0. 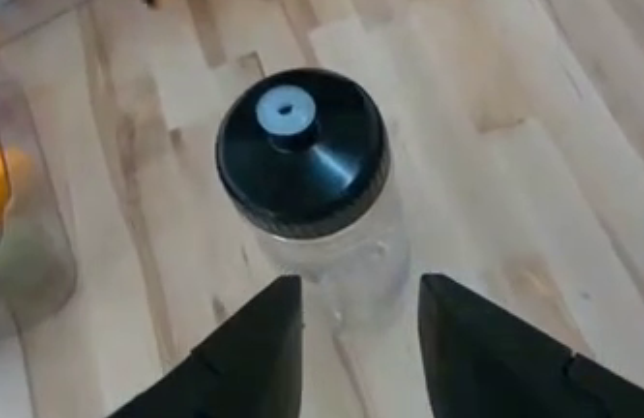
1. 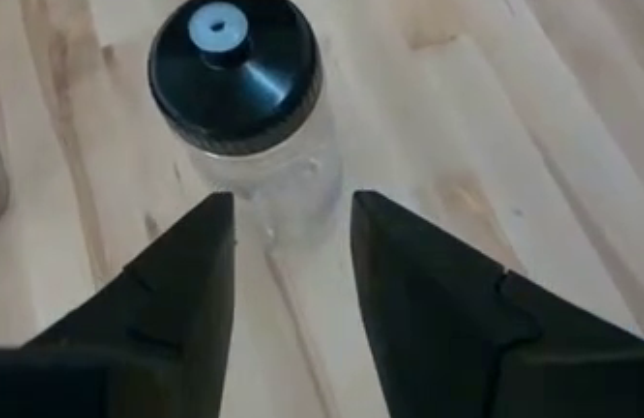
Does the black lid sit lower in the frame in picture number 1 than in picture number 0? No
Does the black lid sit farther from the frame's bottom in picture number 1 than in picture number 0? Yes
